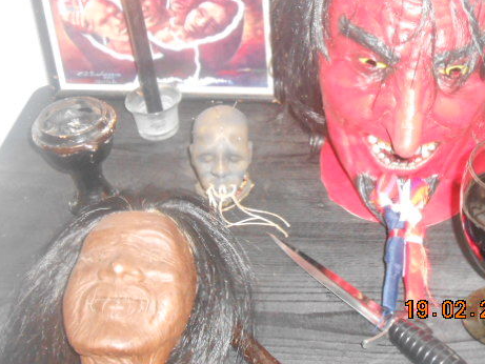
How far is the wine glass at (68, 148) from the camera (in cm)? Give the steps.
Endpoints: (74, 96), (75, 214)
Physical size ≈ 11.2 cm
Apparent size = √((75 − 74)² + (214 − 96)²) = 118 px
Focal length ≈ 860 px
Distance = focal length × physical size / apparent size = 860 × 11.2 / 118 = 81.6 cm
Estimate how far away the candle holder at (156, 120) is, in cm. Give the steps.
Endpoints: (162, 83), (162, 140)
Physical size ≈ 6.1 cm
Apparent size = 140 − 83 = 57 px
Distance = focal length × physical size / apparent size = 860 × 6.1 / 57 = 92.0 cm
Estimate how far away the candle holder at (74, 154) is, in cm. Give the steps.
Endpoints: (74, 96), (74, 214)
Physical size ≈ 11.1 cm
Apparent size = 214 − 96 = 118 px
Distance = focal length × physical size / apparent size = 860 × 11.1 / 118 = 80.9 cm
